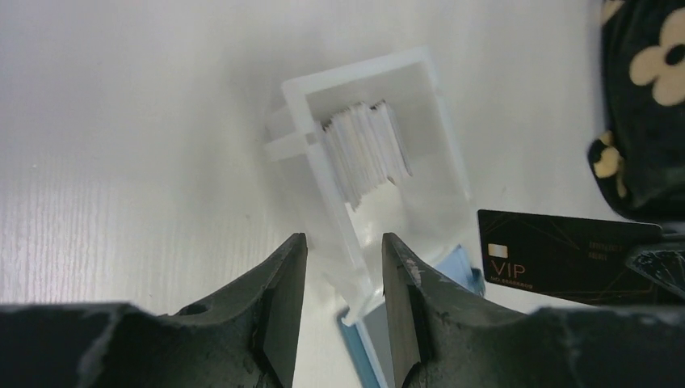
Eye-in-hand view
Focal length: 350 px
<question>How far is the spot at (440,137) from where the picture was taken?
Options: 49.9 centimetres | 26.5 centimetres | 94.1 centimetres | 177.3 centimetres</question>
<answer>26.5 centimetres</answer>
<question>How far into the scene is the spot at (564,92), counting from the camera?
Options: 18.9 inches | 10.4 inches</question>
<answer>18.9 inches</answer>
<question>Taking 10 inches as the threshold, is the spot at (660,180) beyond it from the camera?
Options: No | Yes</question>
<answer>Yes</answer>
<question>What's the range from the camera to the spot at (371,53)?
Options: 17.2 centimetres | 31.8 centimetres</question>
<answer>31.8 centimetres</answer>
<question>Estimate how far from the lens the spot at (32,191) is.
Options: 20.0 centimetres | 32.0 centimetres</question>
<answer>20.0 centimetres</answer>
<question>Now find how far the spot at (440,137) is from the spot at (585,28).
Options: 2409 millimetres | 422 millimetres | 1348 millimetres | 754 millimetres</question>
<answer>422 millimetres</answer>
